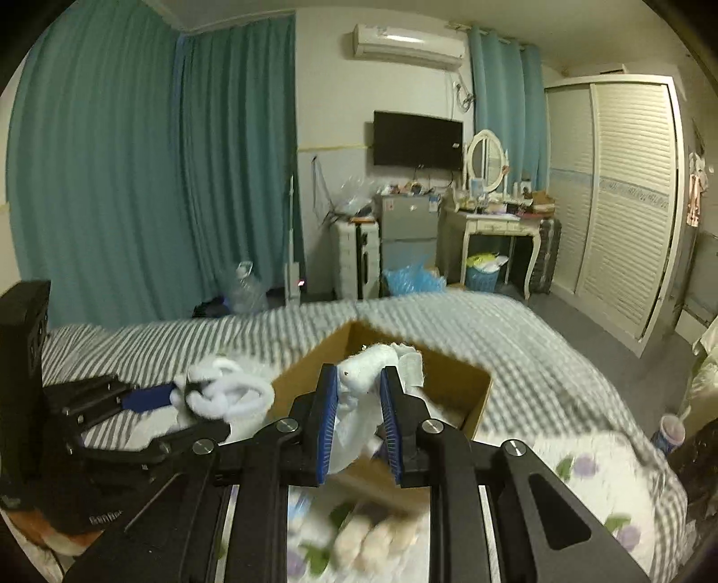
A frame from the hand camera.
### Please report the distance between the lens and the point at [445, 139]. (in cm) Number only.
181.4

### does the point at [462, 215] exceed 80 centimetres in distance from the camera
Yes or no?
Yes.

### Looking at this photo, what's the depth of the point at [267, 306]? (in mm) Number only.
1707

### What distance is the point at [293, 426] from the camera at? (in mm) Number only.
77

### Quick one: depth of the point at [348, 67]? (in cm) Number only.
153.6

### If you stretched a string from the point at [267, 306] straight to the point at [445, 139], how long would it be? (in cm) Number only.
180.4

